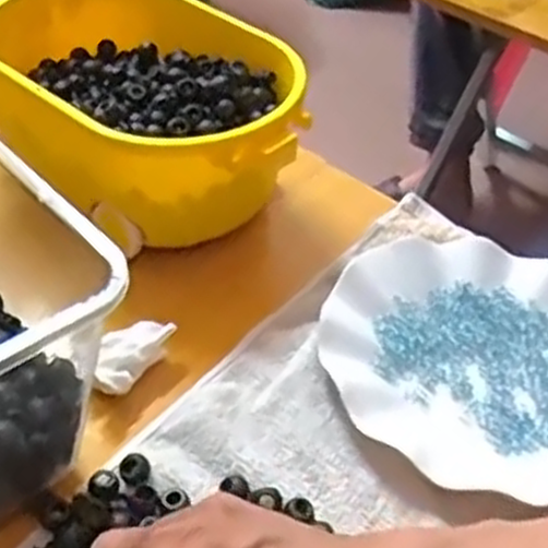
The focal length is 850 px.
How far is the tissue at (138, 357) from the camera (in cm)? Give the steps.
Endpoints: (100, 392), (170, 322)
Physical size ≈ 5.5 cm
Size in the image = sqrt((170 - 100)^2 + (392 - 322)^2) = 99 px
Distance from the camera = focal length * physical size / size in the image = 850 * 5.5 / 99 = 47.2 cm
